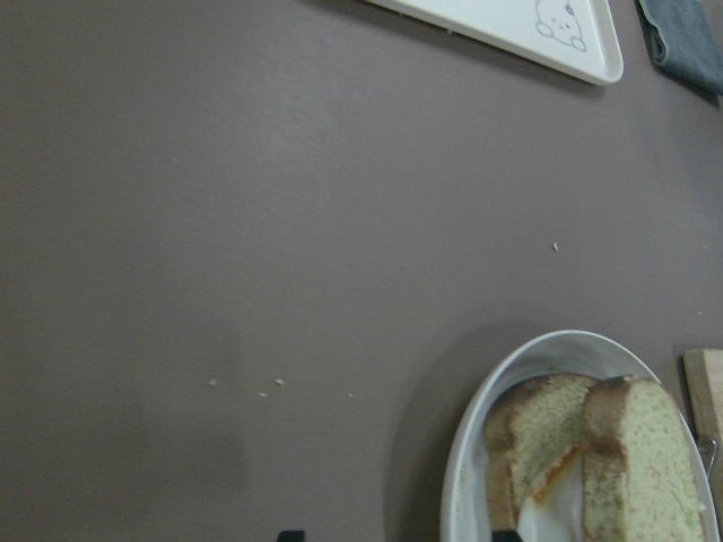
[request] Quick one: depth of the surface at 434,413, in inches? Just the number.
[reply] 10.3
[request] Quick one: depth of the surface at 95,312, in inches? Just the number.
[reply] 7.8
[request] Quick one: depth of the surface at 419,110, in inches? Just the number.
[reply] 12.4
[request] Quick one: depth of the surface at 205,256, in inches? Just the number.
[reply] 8.8
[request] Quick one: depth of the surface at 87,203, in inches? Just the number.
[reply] 8.1
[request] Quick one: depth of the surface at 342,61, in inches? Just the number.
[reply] 11.6
